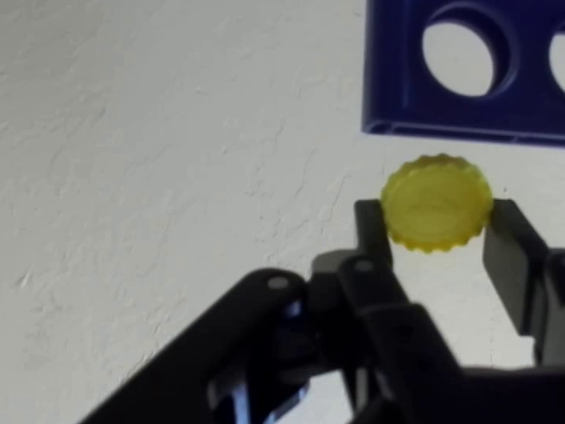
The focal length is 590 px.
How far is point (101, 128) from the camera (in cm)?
24.8
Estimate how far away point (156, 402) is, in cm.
8.6
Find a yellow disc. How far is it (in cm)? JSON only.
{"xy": [436, 193], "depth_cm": 16.2}
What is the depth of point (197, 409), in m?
0.086
